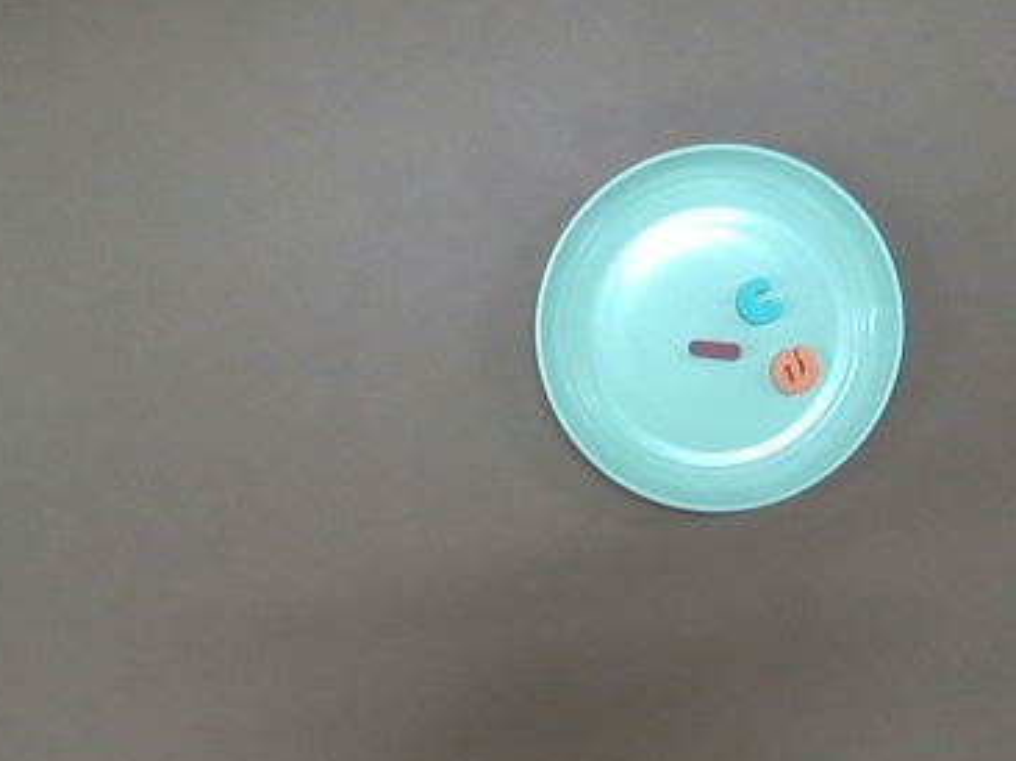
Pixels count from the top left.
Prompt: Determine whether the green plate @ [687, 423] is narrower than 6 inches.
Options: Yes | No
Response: No

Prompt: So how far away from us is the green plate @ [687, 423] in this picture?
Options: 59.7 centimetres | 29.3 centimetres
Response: 59.7 centimetres

